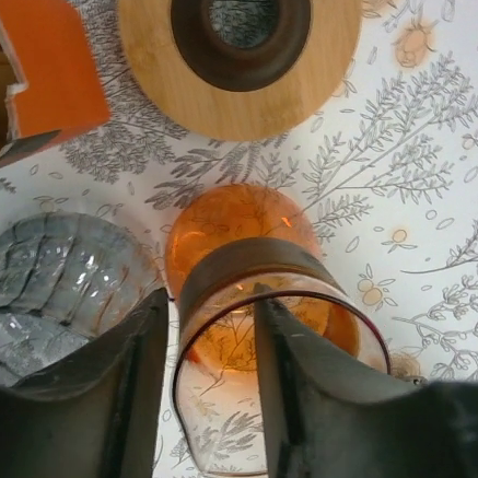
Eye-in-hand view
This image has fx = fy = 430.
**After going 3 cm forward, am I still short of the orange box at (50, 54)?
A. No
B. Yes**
B

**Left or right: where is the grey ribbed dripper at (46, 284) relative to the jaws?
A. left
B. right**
A

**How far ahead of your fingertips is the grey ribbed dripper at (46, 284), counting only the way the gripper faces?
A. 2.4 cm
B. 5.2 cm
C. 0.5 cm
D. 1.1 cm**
A

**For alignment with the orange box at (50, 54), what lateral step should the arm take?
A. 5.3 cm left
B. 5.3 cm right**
A

